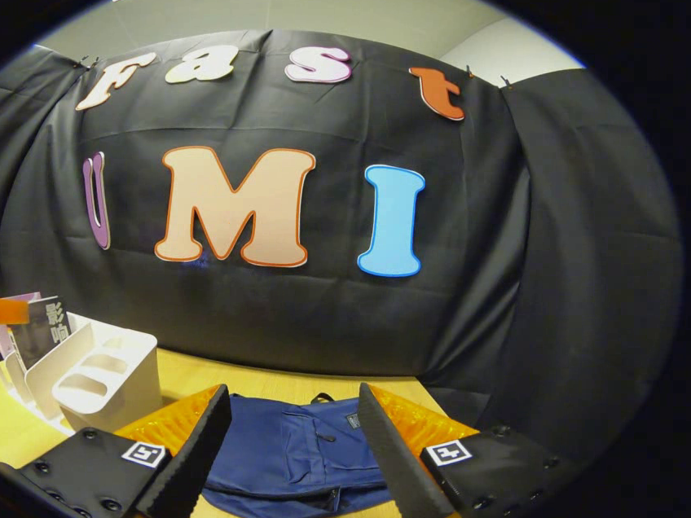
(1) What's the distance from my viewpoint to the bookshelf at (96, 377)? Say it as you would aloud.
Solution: Eighteen centimetres.
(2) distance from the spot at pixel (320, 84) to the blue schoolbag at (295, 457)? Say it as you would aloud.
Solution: Eighty-nine centimetres.
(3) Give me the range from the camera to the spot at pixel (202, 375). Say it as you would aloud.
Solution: Forty-seven centimetres.
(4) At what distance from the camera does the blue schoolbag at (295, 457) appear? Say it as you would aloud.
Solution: Twenty-five centimetres.
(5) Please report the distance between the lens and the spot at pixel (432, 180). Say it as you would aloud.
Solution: Sixty-one centimetres.
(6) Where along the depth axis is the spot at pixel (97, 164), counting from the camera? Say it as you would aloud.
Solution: Thirty-seven centimetres.
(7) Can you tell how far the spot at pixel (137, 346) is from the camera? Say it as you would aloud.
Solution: Twenty-eight centimetres.
